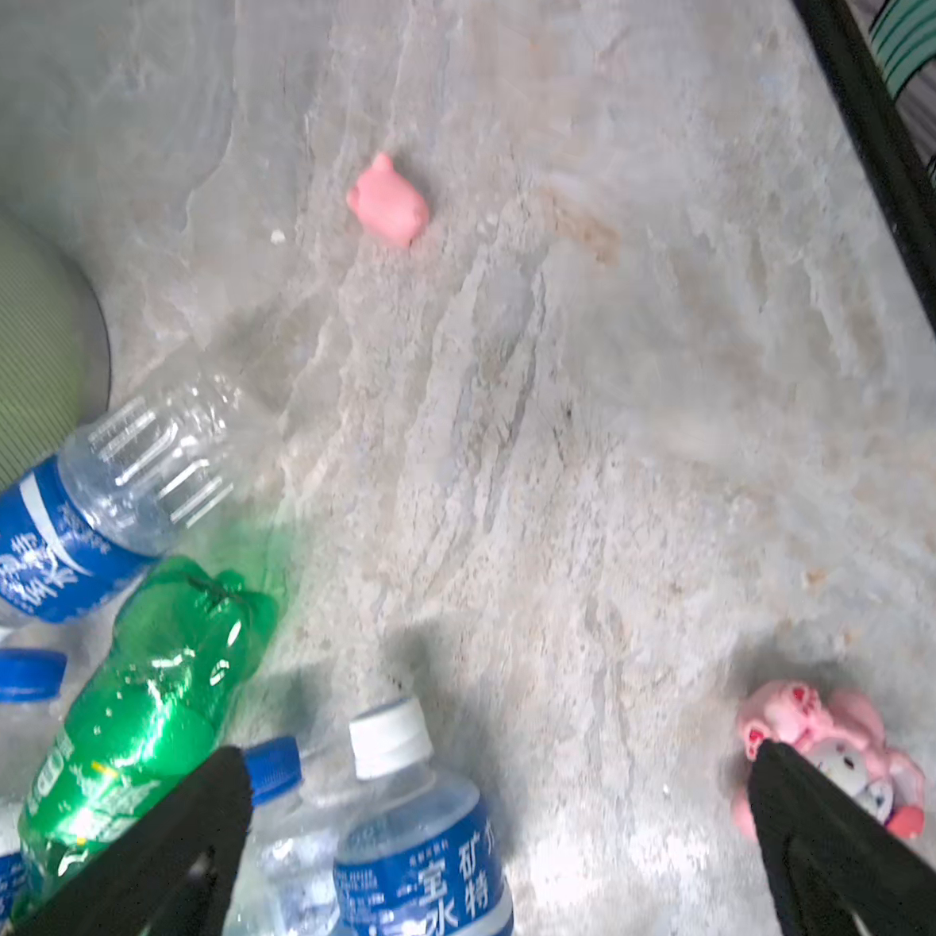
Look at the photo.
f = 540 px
Locate the blue cap seen at (19, 676) first; is the crushed green bottle on its left or right side in the image?
Answer:
Right
Horizontally in the image, is the small pink toy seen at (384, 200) on the left or the right of the crushed green bottle?
Answer:
Right
Considering only down and up in the image, which one brings the gripper closer to the small pink toy?
Answer:
Up
To get to the crushed green bottle, does the small pink toy need to travel up or down in the frame?
Answer:
Down
Does 5cm of forward motion undershoot the blue cap seen at (19, 676), in terms of where the gripper's fingertips end up? Reply YES or NO.
Answer:
YES
What vertical direction in the picture is the blue cap seen at (19, 676) from the small pink toy, up or down?
Answer:
Down
